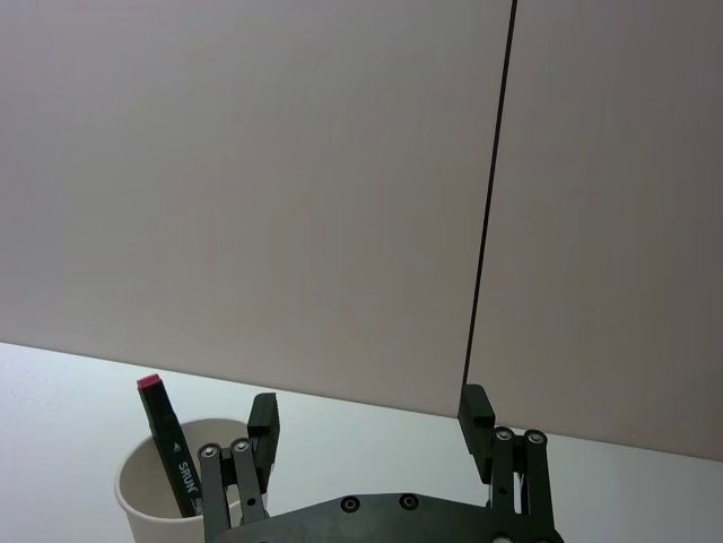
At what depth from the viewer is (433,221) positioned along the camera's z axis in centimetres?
44.5

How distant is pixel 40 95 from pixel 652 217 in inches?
25.06

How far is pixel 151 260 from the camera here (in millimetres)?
523

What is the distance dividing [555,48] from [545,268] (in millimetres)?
197

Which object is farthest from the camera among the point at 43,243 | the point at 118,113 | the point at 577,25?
the point at 43,243

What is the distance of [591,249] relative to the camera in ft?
1.378

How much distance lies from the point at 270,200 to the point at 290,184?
0.029m

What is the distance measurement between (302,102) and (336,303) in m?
0.212

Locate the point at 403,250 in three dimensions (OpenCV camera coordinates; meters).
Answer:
(0.046, -0.022, 0.461)

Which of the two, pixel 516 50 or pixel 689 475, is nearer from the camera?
pixel 516 50

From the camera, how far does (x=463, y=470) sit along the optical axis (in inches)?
17.27

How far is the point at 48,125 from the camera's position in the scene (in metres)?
0.491

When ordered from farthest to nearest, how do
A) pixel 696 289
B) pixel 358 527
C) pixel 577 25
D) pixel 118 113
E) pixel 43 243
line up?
pixel 43 243 > pixel 118 113 > pixel 696 289 > pixel 577 25 > pixel 358 527

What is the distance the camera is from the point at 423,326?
1.587 ft

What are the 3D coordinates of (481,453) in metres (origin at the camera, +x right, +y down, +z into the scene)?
(0.039, 0.058, 0.142)

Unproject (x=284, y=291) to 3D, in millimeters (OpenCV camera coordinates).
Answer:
(-85, 22, 503)

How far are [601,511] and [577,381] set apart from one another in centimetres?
12.2

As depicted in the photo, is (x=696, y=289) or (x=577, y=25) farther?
(x=696, y=289)

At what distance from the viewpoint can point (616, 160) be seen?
1.284 ft

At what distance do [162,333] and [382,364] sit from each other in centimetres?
27.8

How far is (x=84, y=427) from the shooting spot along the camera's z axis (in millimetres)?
459

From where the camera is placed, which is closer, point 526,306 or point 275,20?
point 275,20

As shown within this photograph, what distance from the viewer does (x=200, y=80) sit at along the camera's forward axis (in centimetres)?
44.5
